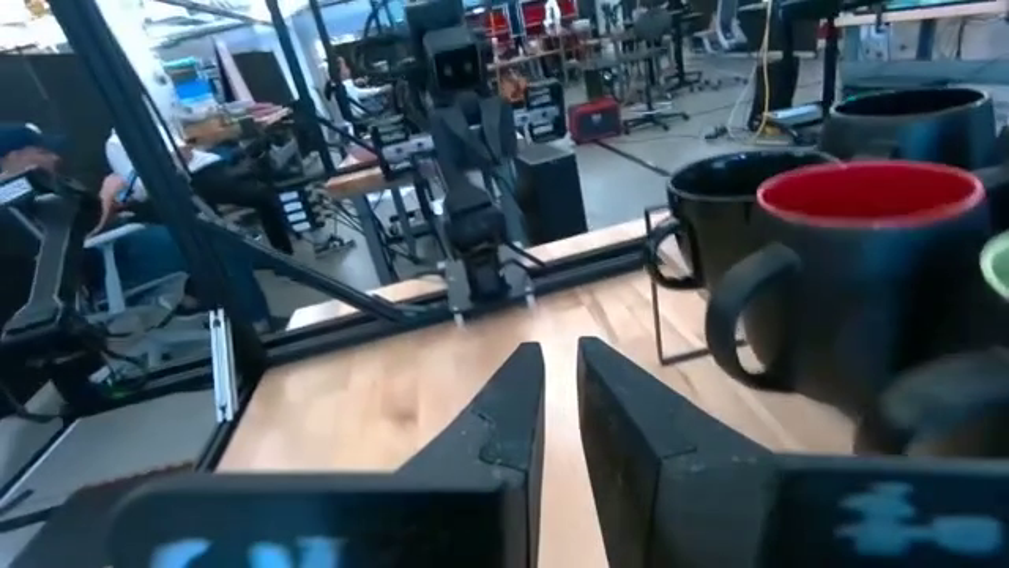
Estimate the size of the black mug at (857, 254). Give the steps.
Real size: about 12.6 cm
Edges: (794, 389), (901, 161)
Size in the image = sqrt((901 - 794)^2 + (389 - 161)^2) = 252 px
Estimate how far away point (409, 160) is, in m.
0.477
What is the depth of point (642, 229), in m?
0.894
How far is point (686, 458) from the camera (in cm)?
6.1
